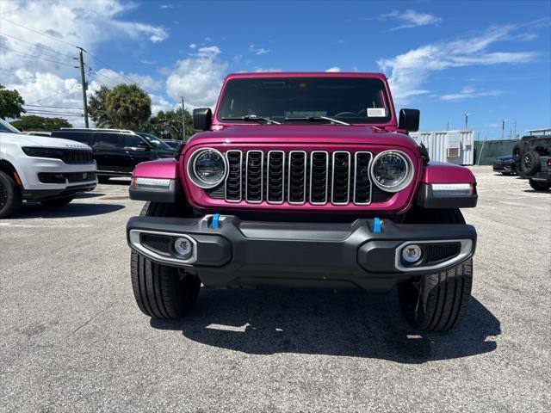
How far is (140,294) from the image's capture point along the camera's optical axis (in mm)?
2619

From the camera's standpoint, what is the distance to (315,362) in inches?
93.0

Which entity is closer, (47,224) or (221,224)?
(221,224)

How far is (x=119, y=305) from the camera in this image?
3.18 m

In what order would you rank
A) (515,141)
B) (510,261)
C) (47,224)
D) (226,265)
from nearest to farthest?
1. (226,265)
2. (510,261)
3. (47,224)
4. (515,141)

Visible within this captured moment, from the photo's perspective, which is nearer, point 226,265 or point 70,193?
point 226,265

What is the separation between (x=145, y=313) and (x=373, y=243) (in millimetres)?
1688

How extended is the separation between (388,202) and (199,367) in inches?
57.7

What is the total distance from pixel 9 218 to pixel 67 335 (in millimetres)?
5409

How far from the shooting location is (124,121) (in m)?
36.2

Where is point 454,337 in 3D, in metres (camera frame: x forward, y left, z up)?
(2.69, -1.22, -0.90)

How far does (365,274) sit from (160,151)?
1251cm

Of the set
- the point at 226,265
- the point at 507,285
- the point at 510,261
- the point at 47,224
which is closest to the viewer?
the point at 226,265

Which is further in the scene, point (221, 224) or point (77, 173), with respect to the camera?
point (77, 173)

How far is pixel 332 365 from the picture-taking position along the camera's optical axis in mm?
2334

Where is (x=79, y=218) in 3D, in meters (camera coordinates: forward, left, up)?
(6.98, 3.48, -0.22)

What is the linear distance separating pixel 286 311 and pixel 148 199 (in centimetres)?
142

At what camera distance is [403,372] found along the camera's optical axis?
2.25 metres

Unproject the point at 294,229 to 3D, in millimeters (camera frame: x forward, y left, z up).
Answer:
(2102, -99, -122)

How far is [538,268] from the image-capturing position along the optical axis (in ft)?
14.1

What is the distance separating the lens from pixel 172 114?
70750mm

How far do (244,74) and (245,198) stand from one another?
1.78m

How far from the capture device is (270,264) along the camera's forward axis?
82.5 inches
